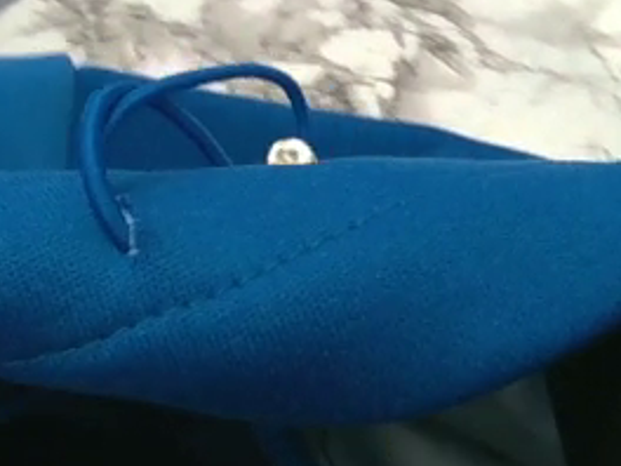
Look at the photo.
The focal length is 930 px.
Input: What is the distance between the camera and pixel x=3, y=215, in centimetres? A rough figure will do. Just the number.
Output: 10
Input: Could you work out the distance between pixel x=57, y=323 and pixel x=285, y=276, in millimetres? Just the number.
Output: 25
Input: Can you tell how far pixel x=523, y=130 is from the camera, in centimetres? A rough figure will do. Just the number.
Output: 50
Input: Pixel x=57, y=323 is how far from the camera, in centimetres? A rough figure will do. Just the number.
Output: 10
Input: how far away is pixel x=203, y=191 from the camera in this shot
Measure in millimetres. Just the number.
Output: 111
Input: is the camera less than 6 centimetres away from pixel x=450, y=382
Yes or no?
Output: no
